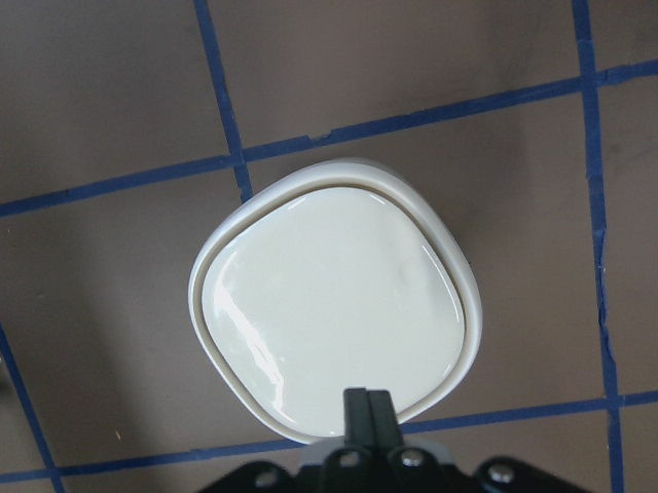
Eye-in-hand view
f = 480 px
Q1. How far does the camera sit from the spot at (481,92)?
A1. 31.7 cm

Q2. Taking the spot at (464,365) as the closer one, how much farther is the spot at (98,372)?
A2. 17.5 cm

Q3. Of the two, the spot at (291,382) and the spot at (106,15), which is closest to the camera?
A3. The spot at (291,382)

Q4. From the camera, how far is the spot at (403,266)?
A4. 21.3 cm

Q5. Judge whether the spot at (454,63) lies more than 20 cm away from the camera.
A5. Yep

Q6. Estimate the distance that separates the spot at (403,266) and the spot at (291,382).
A6. 8.1 cm

